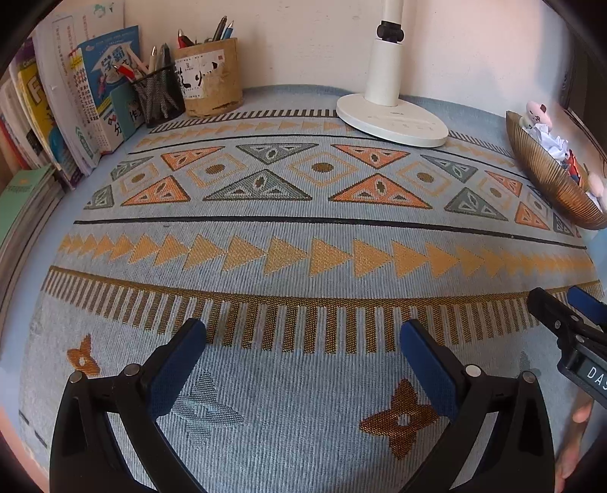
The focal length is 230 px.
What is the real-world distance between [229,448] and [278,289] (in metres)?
0.091

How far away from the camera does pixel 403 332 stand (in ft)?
0.340

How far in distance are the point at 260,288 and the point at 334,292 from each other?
1.64 inches

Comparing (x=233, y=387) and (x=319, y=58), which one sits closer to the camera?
(x=233, y=387)

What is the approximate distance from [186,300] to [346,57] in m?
0.393

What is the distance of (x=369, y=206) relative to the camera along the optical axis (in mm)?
167

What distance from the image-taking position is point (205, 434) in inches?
3.21

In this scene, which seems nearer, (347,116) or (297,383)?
(297,383)

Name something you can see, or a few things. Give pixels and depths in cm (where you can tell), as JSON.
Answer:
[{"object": "books", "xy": [46, 114]}, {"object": "mesh cup", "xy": [159, 97]}, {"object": "lamp", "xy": [391, 110], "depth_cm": 25.4}]

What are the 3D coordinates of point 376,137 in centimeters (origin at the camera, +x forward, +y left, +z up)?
(23.3, -8.6, 13.2)

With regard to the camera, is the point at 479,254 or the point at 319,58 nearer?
the point at 479,254

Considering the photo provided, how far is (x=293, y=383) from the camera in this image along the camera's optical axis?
0.099 metres

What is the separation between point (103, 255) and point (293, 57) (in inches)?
14.70

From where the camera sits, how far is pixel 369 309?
121 millimetres

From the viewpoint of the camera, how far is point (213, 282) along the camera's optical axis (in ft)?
0.430

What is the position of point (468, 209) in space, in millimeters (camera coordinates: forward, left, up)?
(168, -151, 40)

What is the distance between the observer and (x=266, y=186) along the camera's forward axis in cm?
18.0

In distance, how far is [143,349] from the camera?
0.105 m
